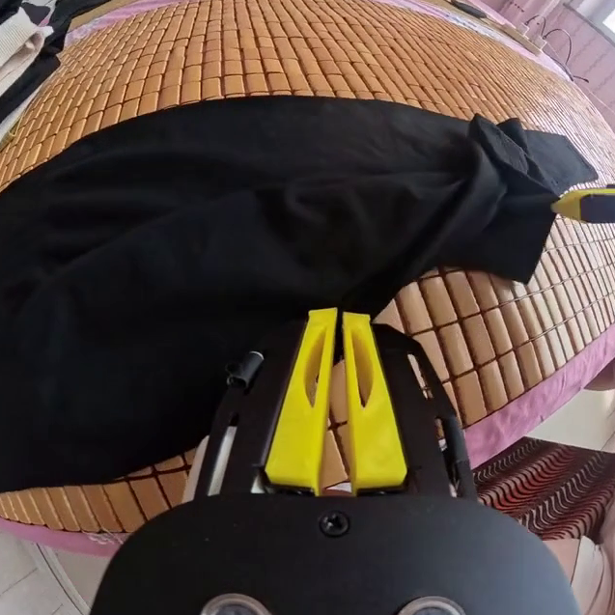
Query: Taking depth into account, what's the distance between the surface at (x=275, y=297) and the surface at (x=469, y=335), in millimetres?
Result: 160mm
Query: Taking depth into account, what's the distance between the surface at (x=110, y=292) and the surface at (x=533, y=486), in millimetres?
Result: 643mm
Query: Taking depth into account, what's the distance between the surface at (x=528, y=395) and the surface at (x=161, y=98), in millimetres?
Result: 502mm
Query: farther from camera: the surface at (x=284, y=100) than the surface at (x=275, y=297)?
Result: Yes
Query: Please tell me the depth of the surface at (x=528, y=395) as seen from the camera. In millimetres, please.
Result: 194mm
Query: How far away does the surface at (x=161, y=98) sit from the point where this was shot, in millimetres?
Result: 237mm
